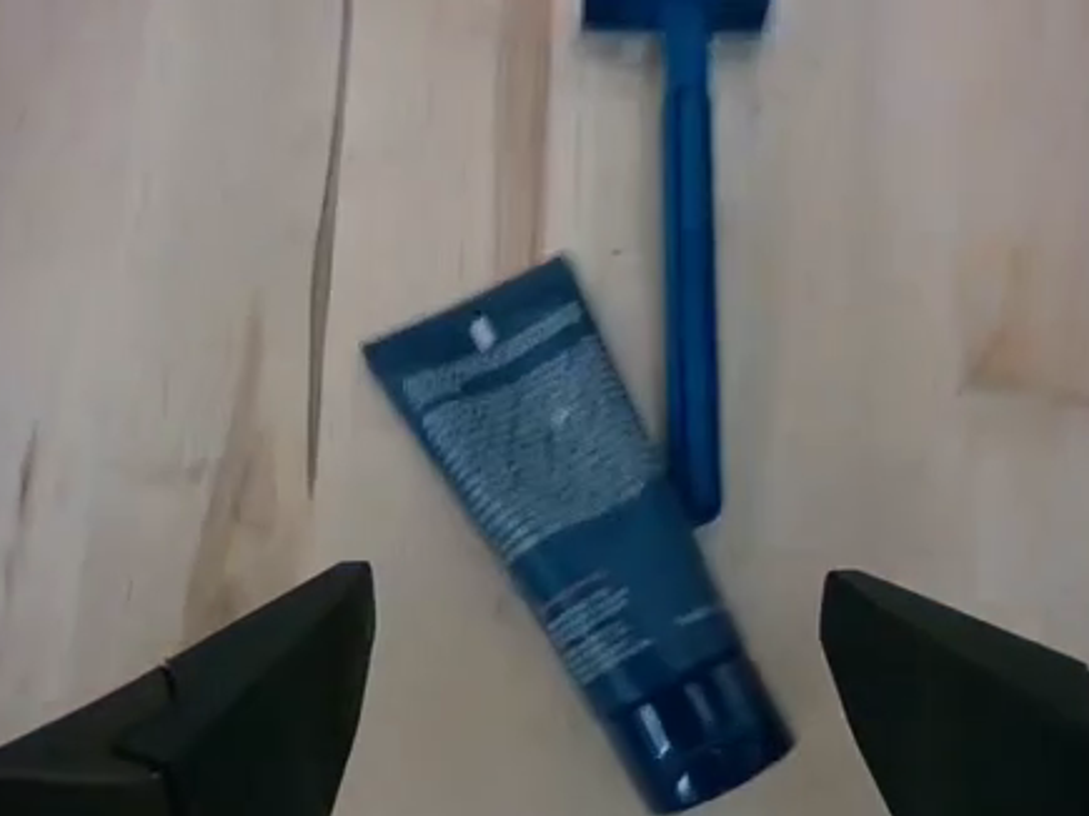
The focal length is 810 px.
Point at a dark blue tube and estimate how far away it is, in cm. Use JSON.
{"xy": [496, 374], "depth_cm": 16.5}
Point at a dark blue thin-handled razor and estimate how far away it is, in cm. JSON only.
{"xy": [697, 404], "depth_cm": 16.0}
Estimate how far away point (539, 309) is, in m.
0.168
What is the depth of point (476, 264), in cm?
18.0
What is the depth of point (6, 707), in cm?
15.9
